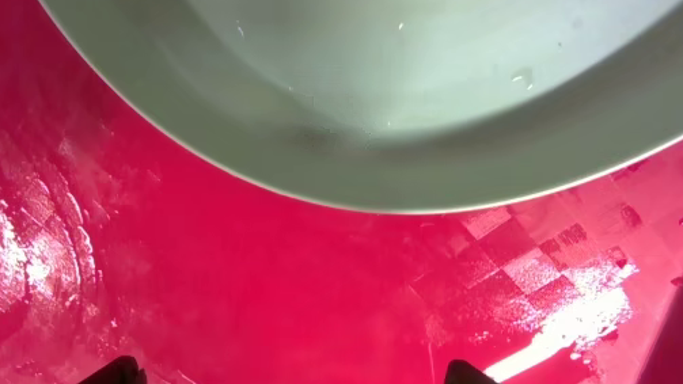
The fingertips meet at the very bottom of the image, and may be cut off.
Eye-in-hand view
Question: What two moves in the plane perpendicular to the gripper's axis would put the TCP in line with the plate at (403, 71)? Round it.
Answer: right 3 cm / up 6 cm

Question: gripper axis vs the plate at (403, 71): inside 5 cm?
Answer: no

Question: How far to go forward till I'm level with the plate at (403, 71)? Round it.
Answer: 5 cm

